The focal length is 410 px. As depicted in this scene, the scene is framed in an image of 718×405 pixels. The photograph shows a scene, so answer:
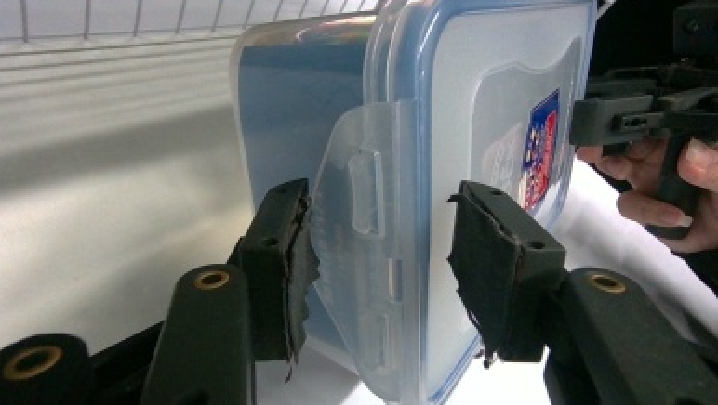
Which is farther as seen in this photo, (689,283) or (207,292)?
(689,283)

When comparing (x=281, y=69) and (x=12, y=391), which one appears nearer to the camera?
(x=12, y=391)

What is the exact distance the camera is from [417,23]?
3.37 inches

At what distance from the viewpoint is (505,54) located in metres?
0.135

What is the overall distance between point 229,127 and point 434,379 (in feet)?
0.513

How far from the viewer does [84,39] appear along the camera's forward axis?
0.197 meters

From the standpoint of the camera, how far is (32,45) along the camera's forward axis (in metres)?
0.180

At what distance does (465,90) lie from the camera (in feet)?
0.361

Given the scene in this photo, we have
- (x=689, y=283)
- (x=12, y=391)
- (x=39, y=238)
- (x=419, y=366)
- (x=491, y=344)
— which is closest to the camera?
(x=12, y=391)

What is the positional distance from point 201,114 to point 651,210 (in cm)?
28.1

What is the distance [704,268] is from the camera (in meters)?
0.294

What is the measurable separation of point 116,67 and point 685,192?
1.094 ft

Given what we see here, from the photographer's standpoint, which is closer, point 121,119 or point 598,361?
point 598,361

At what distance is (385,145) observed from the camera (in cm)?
9.3

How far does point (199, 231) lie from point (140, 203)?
0.026 metres

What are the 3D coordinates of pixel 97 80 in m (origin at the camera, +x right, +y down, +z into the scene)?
(-0.124, -0.058, 0.186)

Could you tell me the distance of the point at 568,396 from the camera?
6.8 cm

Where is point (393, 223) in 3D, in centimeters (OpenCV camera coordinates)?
(0.8, 0.5, 9.8)

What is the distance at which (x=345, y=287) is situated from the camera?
11.9 cm

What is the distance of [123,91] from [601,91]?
0.910 feet

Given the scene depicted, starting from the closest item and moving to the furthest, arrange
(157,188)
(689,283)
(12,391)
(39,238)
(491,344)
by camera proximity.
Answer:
(12,391)
(491,344)
(39,238)
(157,188)
(689,283)

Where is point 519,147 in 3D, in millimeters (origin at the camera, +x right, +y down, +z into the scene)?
(70, -24, 178)

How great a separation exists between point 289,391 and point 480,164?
0.373 feet
